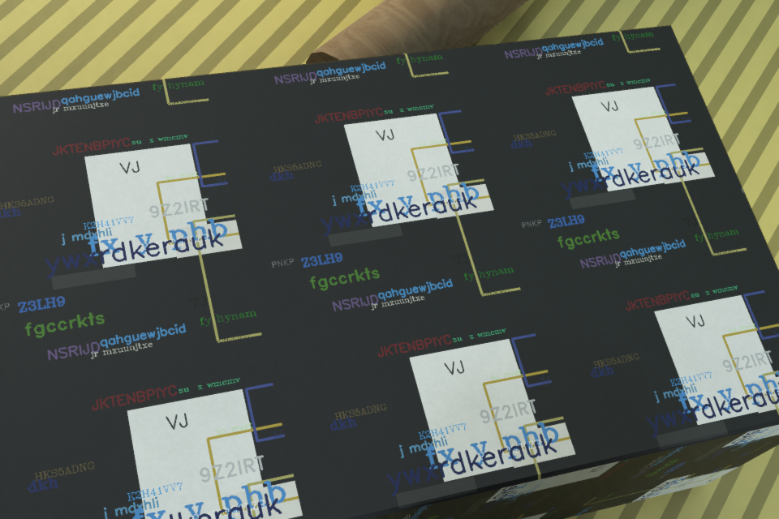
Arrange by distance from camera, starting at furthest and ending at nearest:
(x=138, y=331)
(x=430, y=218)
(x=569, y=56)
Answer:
(x=569, y=56)
(x=430, y=218)
(x=138, y=331)

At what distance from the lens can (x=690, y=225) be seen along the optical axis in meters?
0.228

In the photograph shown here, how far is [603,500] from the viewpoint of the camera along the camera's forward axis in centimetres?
24.8

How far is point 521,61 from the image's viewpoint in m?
0.239

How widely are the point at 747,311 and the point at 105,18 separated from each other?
190 mm

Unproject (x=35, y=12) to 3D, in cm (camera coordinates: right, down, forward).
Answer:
(-9.8, -6.9, 29.5)

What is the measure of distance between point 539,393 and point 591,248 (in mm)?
35

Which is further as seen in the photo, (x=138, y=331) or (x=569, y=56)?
(x=569, y=56)

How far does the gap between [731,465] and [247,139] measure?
0.135 metres

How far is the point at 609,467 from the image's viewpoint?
20.6cm

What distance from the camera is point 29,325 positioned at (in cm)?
19.2

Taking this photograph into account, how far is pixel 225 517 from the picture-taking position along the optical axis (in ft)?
0.602

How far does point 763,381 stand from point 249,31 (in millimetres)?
173

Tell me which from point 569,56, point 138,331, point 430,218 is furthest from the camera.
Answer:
point 569,56

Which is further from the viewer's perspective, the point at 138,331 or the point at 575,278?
the point at 575,278

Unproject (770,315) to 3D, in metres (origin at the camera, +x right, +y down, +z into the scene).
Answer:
(0.080, 0.012, 0.222)

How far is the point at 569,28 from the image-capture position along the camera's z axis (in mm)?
329

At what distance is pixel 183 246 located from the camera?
204mm

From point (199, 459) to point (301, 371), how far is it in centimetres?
2.5

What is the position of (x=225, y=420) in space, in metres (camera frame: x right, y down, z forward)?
(-0.029, 0.029, 0.191)

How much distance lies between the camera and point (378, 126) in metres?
0.225

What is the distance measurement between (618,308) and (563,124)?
0.145 ft
